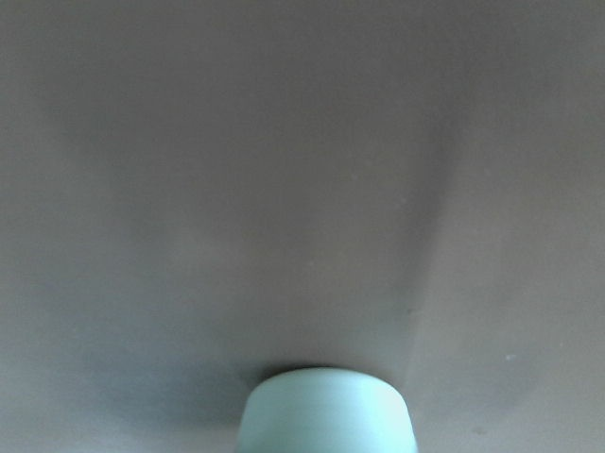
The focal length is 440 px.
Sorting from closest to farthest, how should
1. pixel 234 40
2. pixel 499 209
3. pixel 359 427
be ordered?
pixel 234 40, pixel 499 209, pixel 359 427

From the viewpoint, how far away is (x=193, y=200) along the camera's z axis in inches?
3.79

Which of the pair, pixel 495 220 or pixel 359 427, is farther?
pixel 359 427

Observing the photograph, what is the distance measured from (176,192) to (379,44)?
0.051 metres

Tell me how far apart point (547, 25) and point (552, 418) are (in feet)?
0.539

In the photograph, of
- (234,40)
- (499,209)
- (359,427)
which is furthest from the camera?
(359,427)

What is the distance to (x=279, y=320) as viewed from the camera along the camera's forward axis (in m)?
0.129

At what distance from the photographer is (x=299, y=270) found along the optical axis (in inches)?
4.42

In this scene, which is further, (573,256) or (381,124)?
(573,256)

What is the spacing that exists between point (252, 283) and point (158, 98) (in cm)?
5.6

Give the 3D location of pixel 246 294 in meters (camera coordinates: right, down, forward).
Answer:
(-0.016, 0.019, 0.121)

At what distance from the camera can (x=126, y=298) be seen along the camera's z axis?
0.407ft

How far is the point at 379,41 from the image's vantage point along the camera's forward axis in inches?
2.76

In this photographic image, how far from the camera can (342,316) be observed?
0.127 m

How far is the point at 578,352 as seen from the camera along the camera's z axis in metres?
0.136

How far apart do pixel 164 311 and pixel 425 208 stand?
81mm

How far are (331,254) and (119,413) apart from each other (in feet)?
0.453

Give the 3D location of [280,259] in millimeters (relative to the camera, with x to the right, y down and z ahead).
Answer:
(-6, 9, 109)

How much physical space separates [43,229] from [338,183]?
72 mm

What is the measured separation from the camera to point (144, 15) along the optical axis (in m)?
0.069

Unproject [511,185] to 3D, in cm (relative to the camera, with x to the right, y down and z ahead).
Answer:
(4.3, -0.8, 9.0)

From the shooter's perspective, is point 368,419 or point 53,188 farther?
point 368,419

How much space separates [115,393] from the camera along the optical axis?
172mm
